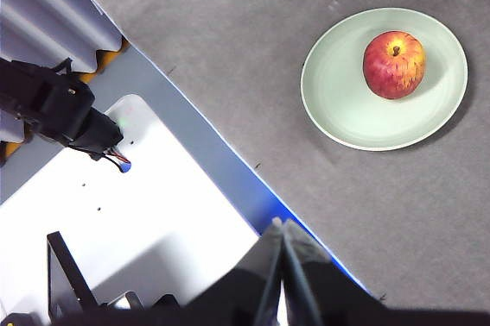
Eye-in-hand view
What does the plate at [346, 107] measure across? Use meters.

About 0.199 m

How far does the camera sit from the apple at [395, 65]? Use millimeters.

About 433 mm

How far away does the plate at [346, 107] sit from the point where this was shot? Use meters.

About 0.505 m

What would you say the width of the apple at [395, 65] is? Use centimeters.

About 7.0 cm

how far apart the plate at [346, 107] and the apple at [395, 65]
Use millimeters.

About 92 mm

